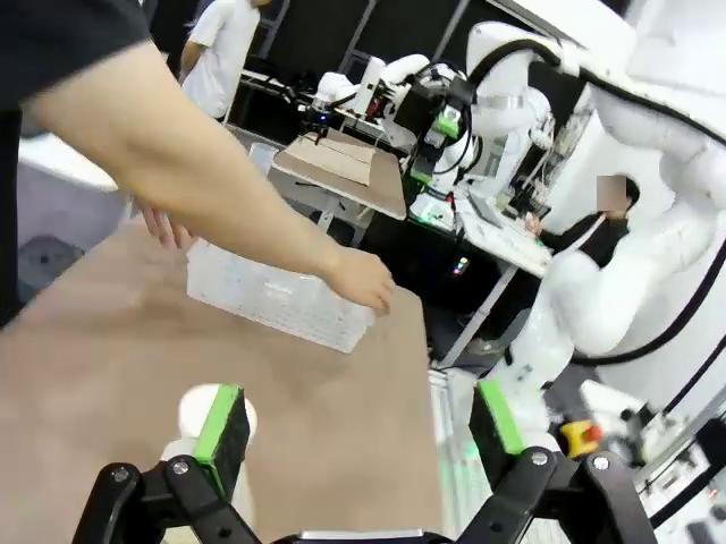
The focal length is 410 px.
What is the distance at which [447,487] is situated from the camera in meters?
0.633

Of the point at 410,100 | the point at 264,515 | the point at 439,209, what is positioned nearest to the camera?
the point at 264,515

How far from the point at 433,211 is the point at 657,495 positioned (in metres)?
1.382

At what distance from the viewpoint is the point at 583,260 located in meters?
0.675

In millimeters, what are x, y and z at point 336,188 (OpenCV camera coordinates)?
(-101, -353, 1582)

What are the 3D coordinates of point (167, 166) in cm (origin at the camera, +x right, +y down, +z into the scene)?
(-17.1, -9.9, 32.3)

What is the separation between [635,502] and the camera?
7.3 centimetres

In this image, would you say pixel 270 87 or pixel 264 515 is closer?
pixel 264 515

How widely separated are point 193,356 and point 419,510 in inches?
13.38

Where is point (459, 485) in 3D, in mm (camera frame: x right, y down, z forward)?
(171, 363, 645)

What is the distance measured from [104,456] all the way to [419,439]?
39.3 cm

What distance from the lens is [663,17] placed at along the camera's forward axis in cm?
268.9

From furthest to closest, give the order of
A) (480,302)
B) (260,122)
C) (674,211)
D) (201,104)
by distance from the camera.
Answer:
(260,122) > (480,302) > (201,104) > (674,211)

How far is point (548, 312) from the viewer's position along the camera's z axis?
68.0 centimetres

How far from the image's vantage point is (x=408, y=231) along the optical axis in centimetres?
192.3

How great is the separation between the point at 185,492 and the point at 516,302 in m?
2.403

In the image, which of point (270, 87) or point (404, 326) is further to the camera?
point (270, 87)

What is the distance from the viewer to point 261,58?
12.695ft

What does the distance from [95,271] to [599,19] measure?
469.6 cm

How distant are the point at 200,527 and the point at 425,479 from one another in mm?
459

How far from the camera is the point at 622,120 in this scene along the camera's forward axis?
19.54 inches

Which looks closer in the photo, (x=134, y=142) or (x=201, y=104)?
(x=134, y=142)

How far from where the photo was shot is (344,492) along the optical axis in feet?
1.366
